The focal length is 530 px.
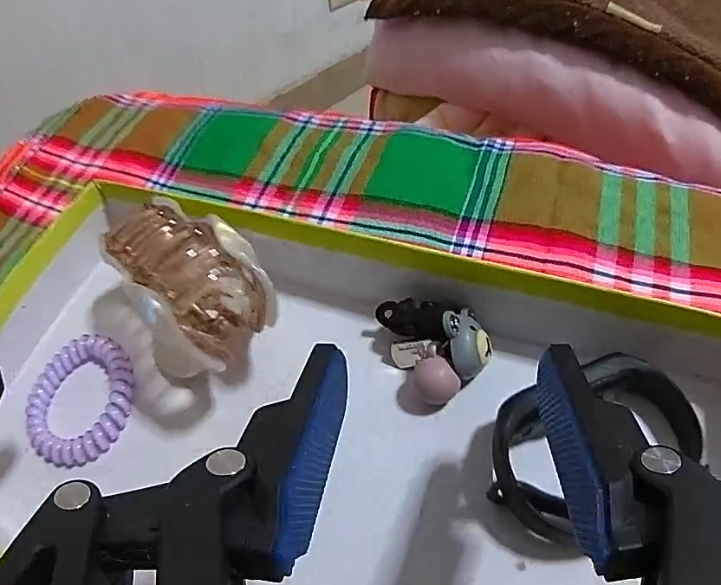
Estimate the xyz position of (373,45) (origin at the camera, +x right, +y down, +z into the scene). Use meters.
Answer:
(0.006, -0.204, 0.409)

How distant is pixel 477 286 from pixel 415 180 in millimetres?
79

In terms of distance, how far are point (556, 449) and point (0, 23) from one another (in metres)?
0.885

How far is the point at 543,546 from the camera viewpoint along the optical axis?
134 millimetres

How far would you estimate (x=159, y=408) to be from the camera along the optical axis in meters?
0.182

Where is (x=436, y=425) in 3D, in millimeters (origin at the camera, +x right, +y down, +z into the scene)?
(23, 42, 163)

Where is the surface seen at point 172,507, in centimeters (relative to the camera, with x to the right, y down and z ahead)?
(-2.9, 3.3, 7.3)

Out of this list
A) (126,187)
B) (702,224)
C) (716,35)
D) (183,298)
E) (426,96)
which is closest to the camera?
(183,298)

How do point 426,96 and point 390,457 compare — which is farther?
point 426,96

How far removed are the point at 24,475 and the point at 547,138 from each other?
343mm

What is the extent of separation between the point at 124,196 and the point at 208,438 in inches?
4.47

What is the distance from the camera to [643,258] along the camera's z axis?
0.187 meters

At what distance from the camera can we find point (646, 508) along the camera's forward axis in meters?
0.068

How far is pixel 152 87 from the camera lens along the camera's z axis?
0.857 meters

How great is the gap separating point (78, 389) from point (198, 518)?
149mm

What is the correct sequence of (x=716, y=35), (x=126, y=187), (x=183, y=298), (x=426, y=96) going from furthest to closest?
(x=426, y=96) → (x=716, y=35) → (x=126, y=187) → (x=183, y=298)

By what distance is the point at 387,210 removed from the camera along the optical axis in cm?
22.2

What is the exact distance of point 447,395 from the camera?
16.1 centimetres

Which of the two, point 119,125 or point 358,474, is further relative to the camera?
point 119,125

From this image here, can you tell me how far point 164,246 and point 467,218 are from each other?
11.9 cm

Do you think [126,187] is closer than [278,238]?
No

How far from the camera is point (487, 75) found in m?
0.329

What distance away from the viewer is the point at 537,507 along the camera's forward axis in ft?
0.420
